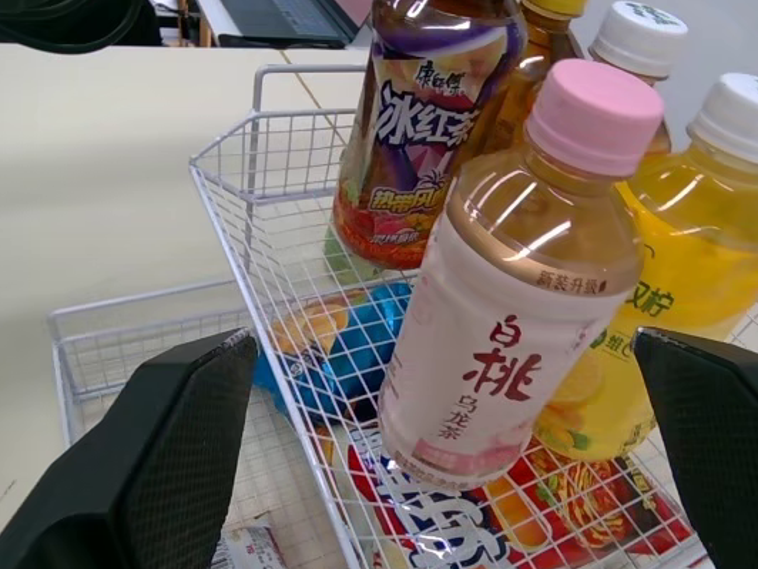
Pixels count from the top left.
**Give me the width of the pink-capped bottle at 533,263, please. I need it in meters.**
Just about 0.056 m.

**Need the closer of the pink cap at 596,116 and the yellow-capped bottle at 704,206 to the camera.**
The pink cap is closest.

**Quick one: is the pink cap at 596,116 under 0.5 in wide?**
no

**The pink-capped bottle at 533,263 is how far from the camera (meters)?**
Close to 0.145 m.

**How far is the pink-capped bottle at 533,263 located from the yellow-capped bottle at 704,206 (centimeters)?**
7.0 cm or so.

